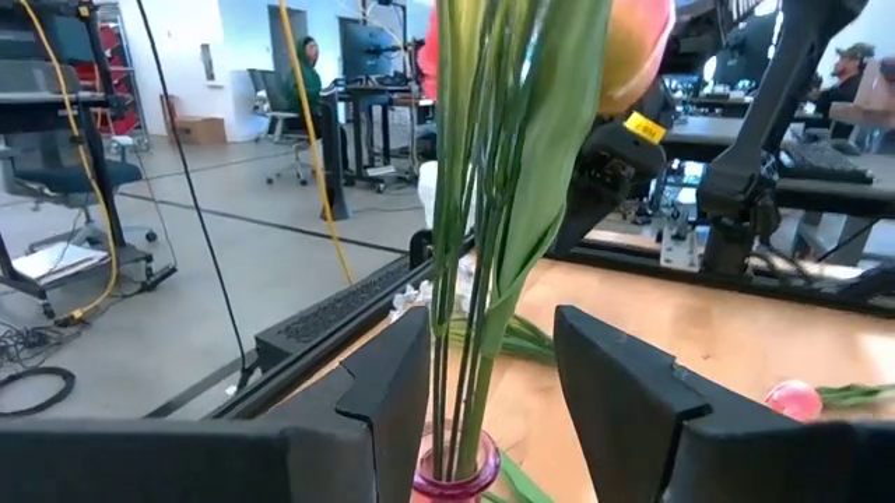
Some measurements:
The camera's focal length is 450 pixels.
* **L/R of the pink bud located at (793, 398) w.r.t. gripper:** right
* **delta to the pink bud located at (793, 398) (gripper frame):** right: 27.2 cm; down: 18.3 cm; forward: 21.2 cm
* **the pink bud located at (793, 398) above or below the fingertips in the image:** below
